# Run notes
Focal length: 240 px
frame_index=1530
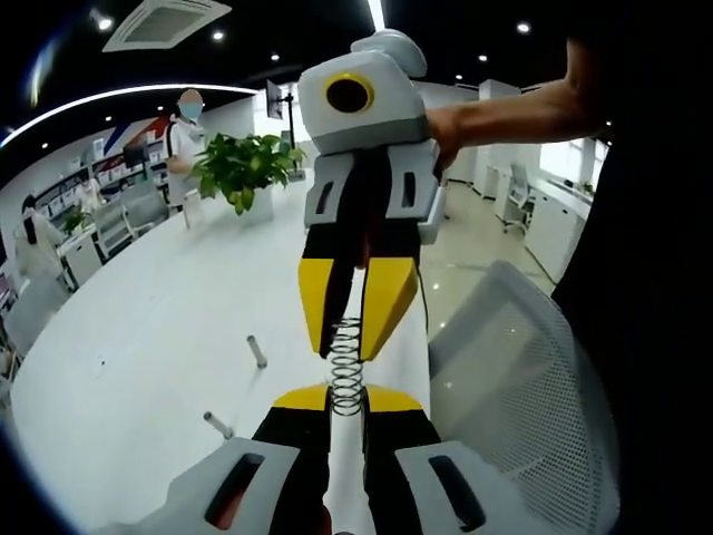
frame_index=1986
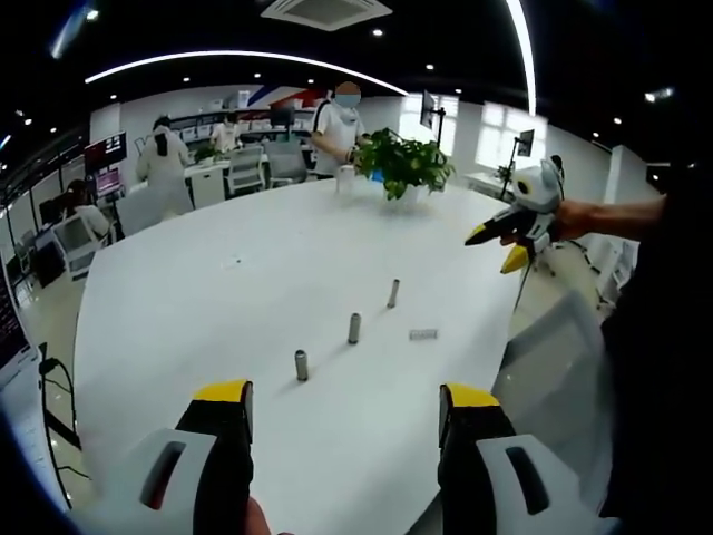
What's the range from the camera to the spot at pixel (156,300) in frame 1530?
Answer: 0.415 meters.
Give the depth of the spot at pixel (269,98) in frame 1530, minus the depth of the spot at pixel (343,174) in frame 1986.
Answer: 0.456 meters.
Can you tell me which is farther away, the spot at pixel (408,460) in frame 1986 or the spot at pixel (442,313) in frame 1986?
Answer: The spot at pixel (442,313) in frame 1986.
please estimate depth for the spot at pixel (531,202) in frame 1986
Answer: 0.265 meters.
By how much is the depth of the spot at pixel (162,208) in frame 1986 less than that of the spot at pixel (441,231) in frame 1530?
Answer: 1.662 meters.
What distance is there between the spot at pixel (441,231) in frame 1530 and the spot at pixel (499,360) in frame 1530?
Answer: 2.590 meters.
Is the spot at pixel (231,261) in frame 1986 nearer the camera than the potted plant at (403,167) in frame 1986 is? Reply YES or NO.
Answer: YES.
